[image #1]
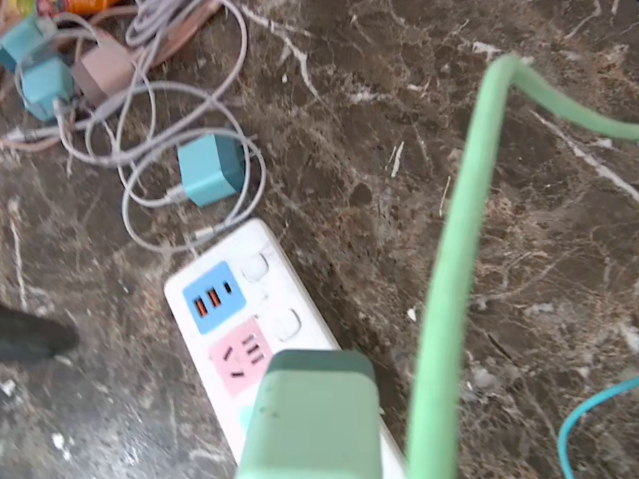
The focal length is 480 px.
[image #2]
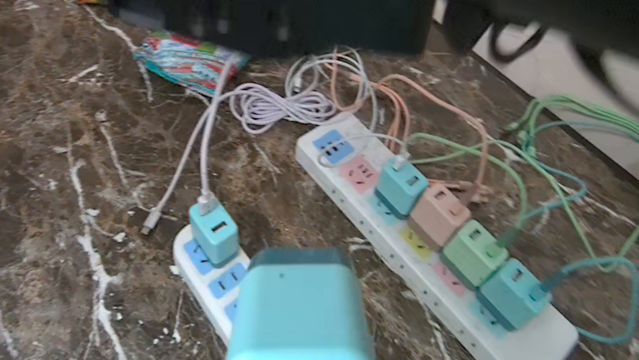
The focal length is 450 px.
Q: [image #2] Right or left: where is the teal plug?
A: right
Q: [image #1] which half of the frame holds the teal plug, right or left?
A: left
